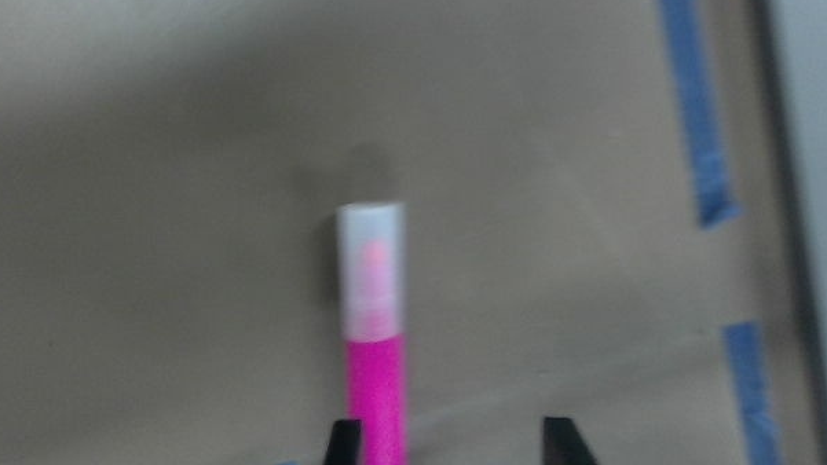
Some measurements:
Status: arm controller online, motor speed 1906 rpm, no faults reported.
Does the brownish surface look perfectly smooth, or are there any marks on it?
It has faint, pale crease-like lines running across it.
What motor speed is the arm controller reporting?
1906 rpm
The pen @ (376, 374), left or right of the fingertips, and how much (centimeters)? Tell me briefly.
Probably 2.0 cm to the left.
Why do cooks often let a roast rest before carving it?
Resting helps the meat hold on to its juices when it is cut.
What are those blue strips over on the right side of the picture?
Pieces of blue tape
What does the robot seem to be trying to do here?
Pick up a pink marker
